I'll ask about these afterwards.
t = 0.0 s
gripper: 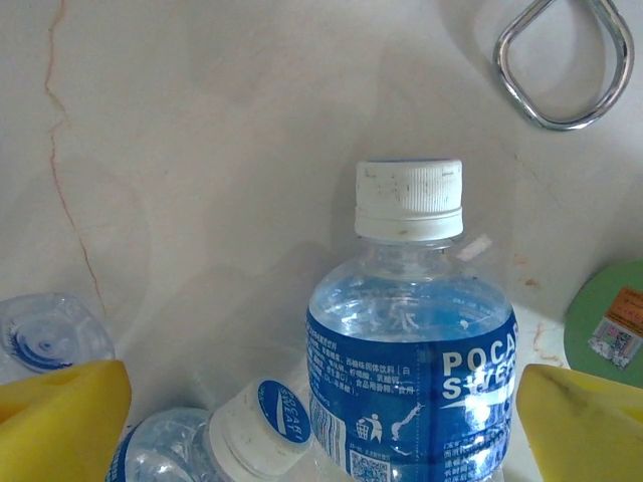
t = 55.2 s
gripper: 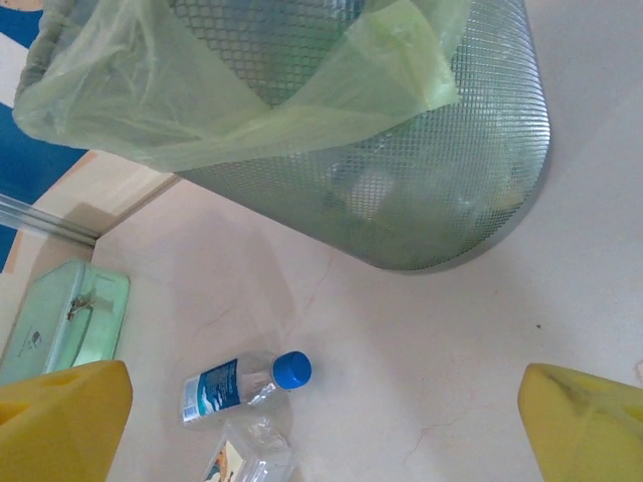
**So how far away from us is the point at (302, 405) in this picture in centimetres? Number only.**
36.3

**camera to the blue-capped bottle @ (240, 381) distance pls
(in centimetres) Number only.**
34.9

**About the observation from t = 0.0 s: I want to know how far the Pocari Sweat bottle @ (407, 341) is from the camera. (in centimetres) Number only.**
9.9

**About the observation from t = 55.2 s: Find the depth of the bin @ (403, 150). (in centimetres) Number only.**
19.0

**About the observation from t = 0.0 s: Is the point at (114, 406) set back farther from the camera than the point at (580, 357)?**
no

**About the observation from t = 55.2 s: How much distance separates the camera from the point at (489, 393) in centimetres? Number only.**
27.0

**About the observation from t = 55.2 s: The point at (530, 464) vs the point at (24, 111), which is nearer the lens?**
point at (24, 111)

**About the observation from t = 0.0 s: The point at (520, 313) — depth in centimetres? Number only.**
15.6

